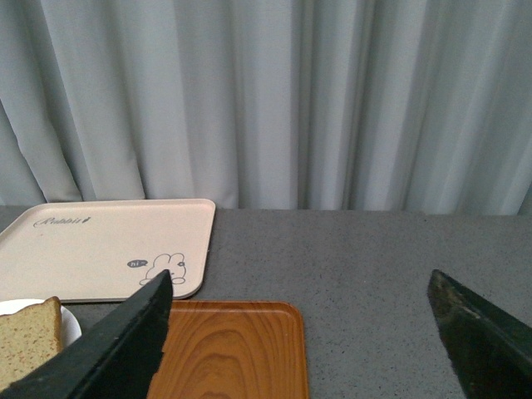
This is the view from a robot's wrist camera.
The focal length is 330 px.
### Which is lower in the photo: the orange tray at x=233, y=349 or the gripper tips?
The orange tray at x=233, y=349

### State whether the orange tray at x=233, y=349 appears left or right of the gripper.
left

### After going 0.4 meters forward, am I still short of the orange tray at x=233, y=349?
No

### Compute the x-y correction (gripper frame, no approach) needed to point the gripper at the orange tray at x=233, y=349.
Left: 0.047 meters, then down: 0.281 meters

